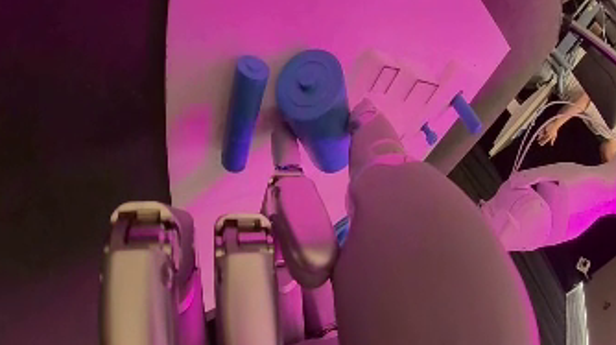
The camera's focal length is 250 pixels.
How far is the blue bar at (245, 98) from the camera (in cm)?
10.7
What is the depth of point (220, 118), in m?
0.112
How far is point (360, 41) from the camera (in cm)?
13.3
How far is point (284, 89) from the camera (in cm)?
11.2
